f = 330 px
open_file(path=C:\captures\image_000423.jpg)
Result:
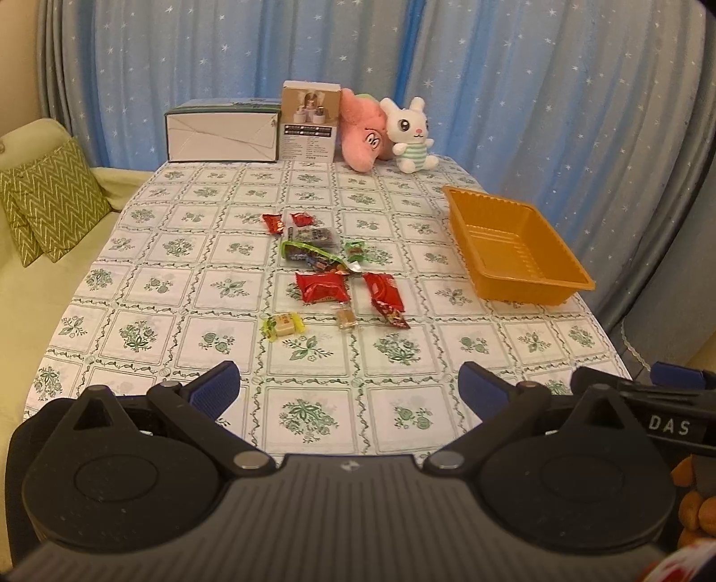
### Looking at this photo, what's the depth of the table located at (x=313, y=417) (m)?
0.297 meters

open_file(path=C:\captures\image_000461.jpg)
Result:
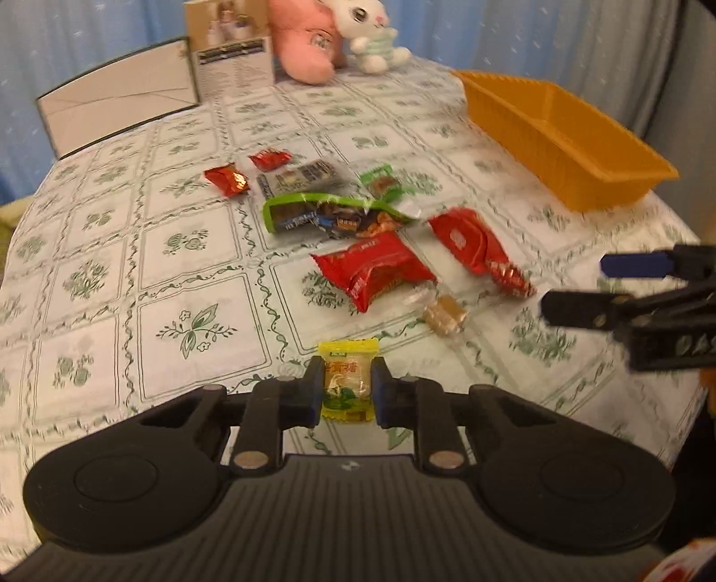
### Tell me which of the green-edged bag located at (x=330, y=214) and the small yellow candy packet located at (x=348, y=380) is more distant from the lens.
the green-edged bag

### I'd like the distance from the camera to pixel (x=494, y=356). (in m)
0.181 meters

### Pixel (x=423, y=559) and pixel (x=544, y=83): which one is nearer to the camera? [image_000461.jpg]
pixel (x=423, y=559)

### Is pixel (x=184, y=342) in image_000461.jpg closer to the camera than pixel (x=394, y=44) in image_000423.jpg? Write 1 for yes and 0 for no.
1

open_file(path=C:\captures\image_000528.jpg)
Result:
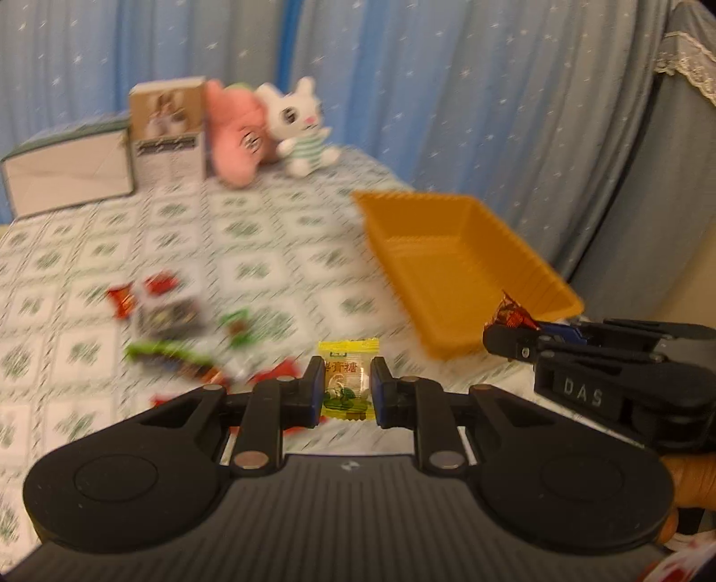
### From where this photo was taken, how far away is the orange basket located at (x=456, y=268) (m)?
0.454 meters

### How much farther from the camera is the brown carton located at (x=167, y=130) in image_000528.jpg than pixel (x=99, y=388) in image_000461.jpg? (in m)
0.304 meters

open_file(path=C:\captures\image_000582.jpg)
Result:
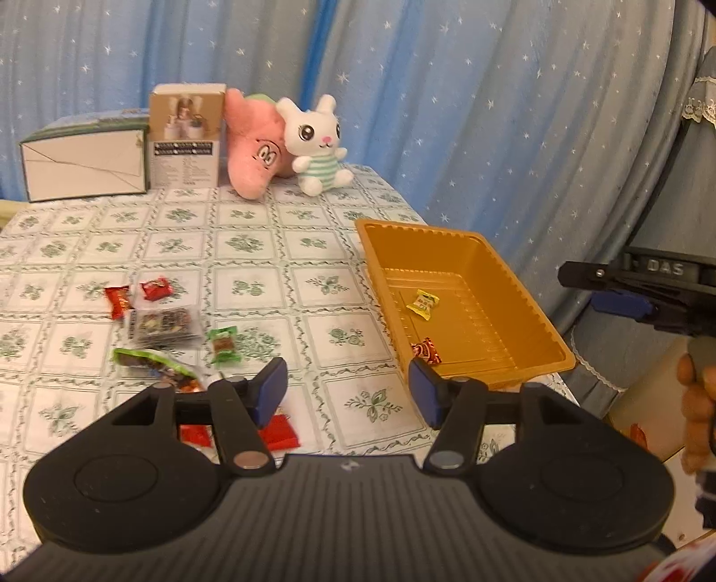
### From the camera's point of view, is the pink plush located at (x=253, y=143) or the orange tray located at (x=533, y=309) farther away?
the pink plush

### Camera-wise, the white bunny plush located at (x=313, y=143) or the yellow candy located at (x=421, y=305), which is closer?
the yellow candy

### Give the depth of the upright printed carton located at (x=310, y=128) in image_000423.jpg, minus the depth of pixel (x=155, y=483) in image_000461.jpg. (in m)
0.660 meters

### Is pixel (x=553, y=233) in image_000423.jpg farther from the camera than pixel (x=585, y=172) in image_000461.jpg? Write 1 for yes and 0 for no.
1

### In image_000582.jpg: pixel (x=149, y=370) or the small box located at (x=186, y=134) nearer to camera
pixel (x=149, y=370)

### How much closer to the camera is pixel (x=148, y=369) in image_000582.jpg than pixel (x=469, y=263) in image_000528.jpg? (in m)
0.220 meters

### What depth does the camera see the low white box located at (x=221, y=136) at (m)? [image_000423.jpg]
0.669 meters

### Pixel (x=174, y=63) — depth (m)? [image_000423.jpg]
0.854 meters

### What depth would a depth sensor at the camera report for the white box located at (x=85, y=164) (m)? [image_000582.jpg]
0.420 meters

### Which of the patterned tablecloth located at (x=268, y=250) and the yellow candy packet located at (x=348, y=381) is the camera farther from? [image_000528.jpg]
the patterned tablecloth

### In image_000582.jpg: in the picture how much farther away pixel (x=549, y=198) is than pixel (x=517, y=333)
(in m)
0.580 meters

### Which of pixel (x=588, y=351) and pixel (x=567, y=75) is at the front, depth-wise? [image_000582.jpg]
pixel (x=567, y=75)

